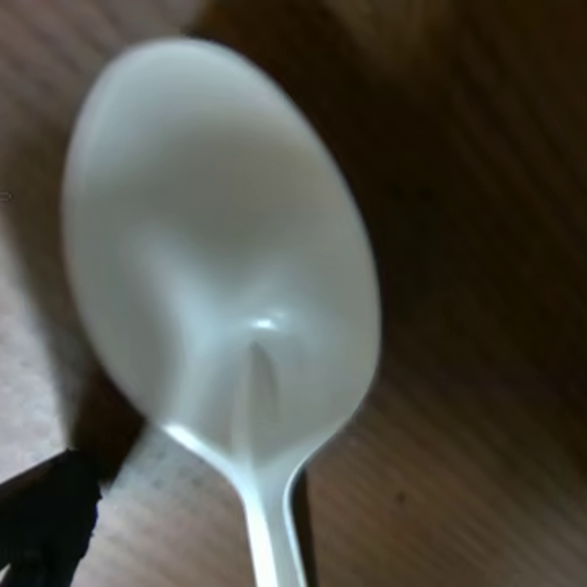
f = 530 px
Compared with the jaws, the spoon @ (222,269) is off to the left.
On the wrist cam picture, the spoon is away from where the fingers aim, vertically, by forty-three millimetres up.
The scene depth at the spoon is seventy-three millimetres.
